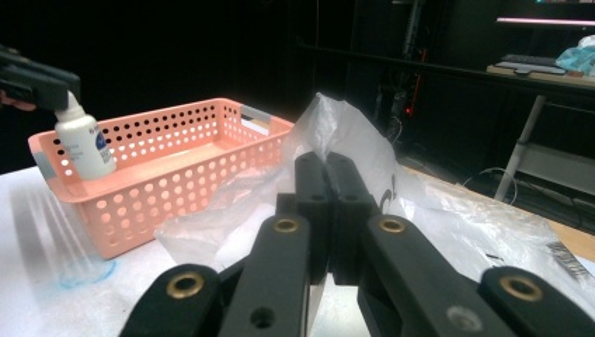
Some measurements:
> Quick sanity check: point (331, 232) more than 0.04 m out from the camera?
yes
> Quick sanity check: point (230, 82) more than 0.9 m out from the camera?
yes
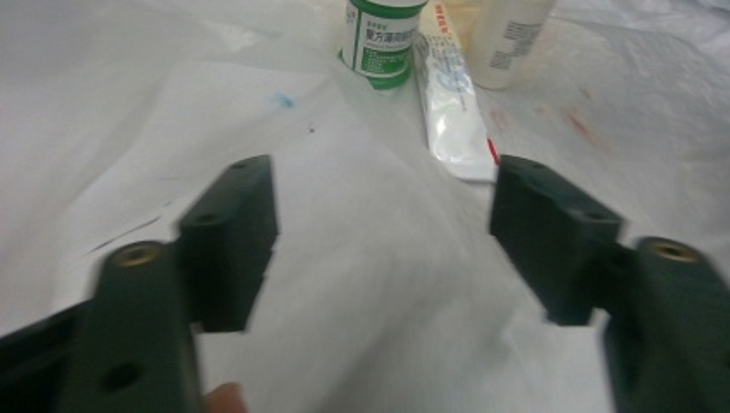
> Quick sanity check: point (365, 129) more than 0.3 m out from the camera?
no
> Quick sanity check: point (305, 277) more than 0.06 m out from the camera?
yes
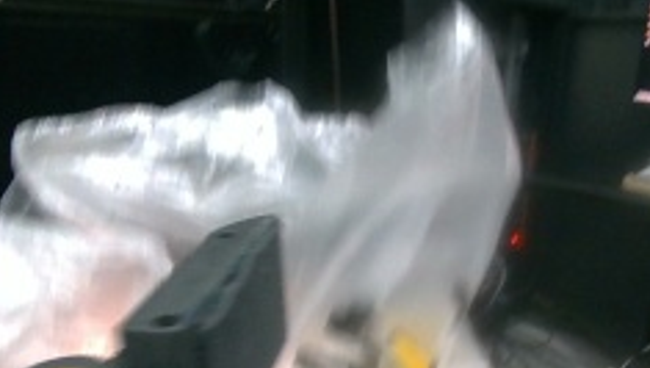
> Quick sanity check: point (510, 92) more than 3 m out from the camera?
no
> Quick sanity check: point (573, 59) more than 0.87 m out from the camera?
yes
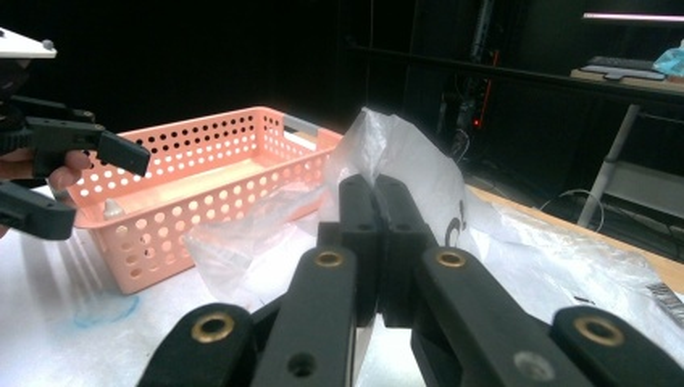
> Quick sanity check: point (131, 68) more than 2.5 m out from the camera?
no
> Quick sanity check: point (387, 78) more than 0.97 m out from the camera?
yes
